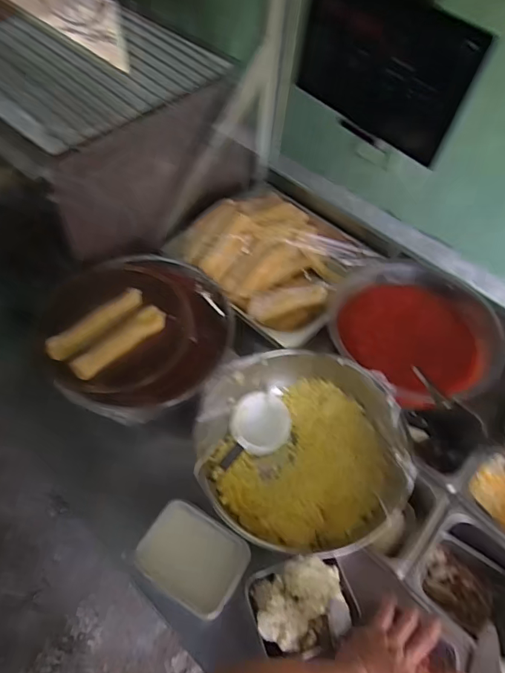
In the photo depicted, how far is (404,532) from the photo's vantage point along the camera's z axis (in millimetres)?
756

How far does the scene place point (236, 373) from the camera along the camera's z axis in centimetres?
72.0

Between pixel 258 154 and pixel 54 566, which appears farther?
pixel 54 566

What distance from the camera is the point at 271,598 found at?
23.89 inches

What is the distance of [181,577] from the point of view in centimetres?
60.0

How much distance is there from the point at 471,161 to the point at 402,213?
1.244ft

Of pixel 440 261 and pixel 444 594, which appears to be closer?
pixel 444 594

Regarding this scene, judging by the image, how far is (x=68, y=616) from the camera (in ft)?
4.14

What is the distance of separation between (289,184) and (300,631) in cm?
87.1

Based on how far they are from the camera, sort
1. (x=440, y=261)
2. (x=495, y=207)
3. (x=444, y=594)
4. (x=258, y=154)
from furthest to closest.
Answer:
(x=440, y=261)
(x=495, y=207)
(x=258, y=154)
(x=444, y=594)

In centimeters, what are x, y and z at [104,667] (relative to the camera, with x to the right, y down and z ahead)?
(-39.1, 87.2, 122.4)

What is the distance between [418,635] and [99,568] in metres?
1.00

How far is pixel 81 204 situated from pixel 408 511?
0.75 metres

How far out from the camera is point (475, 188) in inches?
75.46

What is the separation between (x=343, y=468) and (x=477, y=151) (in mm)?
1635

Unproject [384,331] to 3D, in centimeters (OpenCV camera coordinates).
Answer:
(24.5, -1.0, 85.6)

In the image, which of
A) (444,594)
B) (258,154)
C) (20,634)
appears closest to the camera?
(444,594)

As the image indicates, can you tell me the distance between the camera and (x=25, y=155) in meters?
0.87

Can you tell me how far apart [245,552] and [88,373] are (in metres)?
0.34

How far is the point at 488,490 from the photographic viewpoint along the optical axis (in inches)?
31.97

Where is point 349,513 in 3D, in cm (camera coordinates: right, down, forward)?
(14.4, 26.2, 68.7)

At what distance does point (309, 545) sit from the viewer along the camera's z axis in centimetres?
63.8
